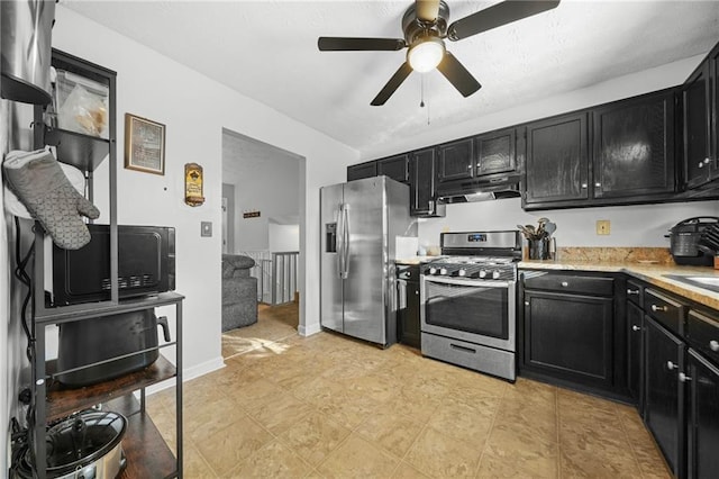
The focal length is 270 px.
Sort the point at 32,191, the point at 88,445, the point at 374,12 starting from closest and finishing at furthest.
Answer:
the point at 32,191, the point at 88,445, the point at 374,12

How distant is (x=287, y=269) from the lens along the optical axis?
4.88 metres

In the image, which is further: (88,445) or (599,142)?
(599,142)

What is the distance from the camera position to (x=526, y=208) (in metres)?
2.57

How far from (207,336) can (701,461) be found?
2.84 m

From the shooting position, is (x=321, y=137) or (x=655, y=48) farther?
(x=321, y=137)

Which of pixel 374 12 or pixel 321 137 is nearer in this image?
pixel 374 12

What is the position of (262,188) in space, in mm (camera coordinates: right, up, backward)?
(-2046, 1076, -5781)

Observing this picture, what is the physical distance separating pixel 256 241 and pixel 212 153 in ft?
12.2

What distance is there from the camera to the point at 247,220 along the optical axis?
6.12 meters

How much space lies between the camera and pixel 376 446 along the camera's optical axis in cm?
147

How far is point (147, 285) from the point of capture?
49.3 inches

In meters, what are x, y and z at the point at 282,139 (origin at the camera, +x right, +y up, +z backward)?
(-0.84, 1.09, -3.00)

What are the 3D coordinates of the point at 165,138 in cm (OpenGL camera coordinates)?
(-147, 76, -208)

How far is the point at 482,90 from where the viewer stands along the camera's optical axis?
8.35 ft

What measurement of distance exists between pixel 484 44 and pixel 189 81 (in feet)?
7.52

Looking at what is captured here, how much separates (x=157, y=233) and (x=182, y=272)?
102cm

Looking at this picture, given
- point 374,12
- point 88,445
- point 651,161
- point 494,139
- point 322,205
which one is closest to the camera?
point 88,445

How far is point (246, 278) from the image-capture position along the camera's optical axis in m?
3.62

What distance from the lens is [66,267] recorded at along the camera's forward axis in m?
1.04

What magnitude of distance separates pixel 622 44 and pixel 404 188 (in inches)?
78.2

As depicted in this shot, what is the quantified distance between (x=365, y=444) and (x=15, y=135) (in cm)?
206

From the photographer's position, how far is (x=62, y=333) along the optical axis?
107 cm
